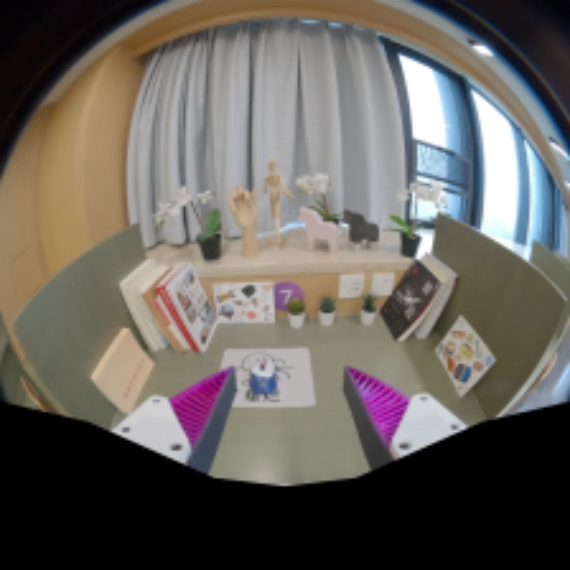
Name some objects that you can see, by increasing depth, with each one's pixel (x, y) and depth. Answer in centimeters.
1. book: [120, 372], 44.1 cm
2. white potted orchid: [431, 192], 54.3 cm
3. book: [148, 291], 55.2 cm
4. book: [444, 273], 55.8 cm
5. white placemat: [296, 372], 57.7 cm
6. book: [146, 324], 59.5 cm
7. book: [181, 291], 60.7 cm
8. book: [408, 304], 65.4 cm
9. wooden hand model: [243, 204], 67.4 cm
10. small potted plant: [209, 237], 71.2 cm
11. white potted orchid: [209, 240], 71.6 cm
12. small potted plant: [367, 301], 71.6 cm
13. black animal figurine: [360, 230], 72.2 cm
14. small potted plant: [296, 309], 73.1 cm
15. small potted plant: [326, 309], 73.2 cm
16. pink horse figurine: [316, 230], 74.0 cm
17. white potted orchid: [319, 184], 74.5 cm
18. wooden mannequin figure: [273, 184], 75.1 cm
19. white illustrated card: [232, 301], 76.0 cm

